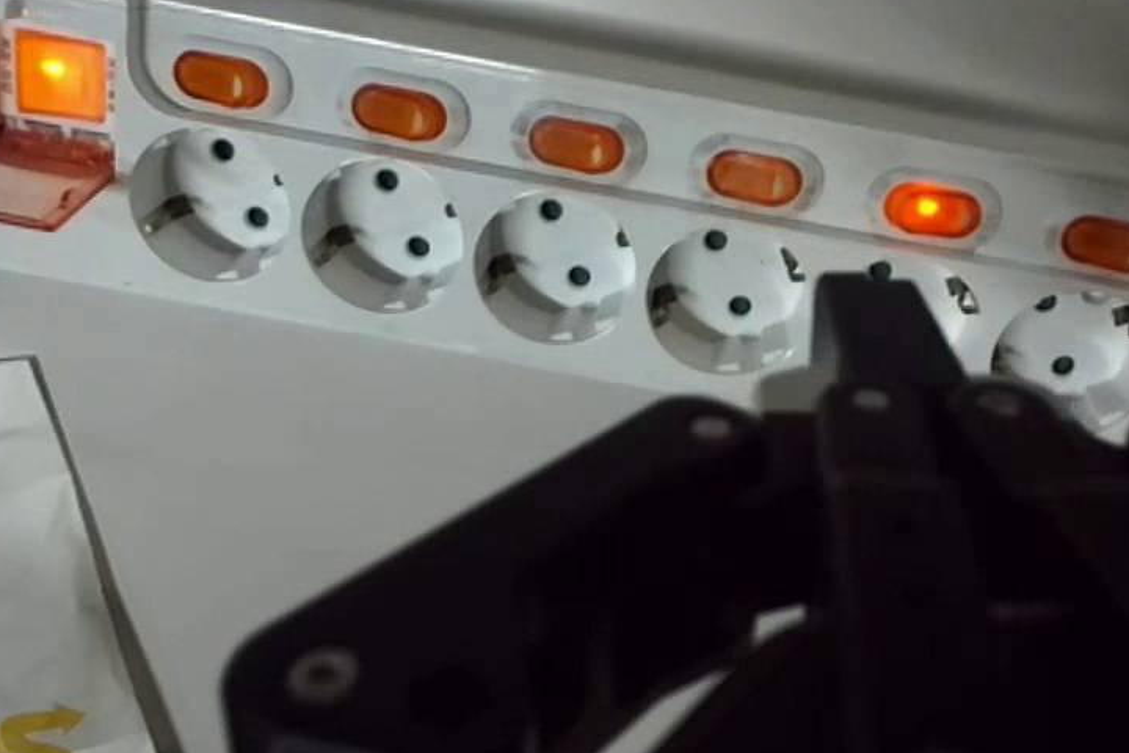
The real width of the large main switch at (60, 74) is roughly 2.3 cm.
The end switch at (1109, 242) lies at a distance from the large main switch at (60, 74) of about 25.1 cm.
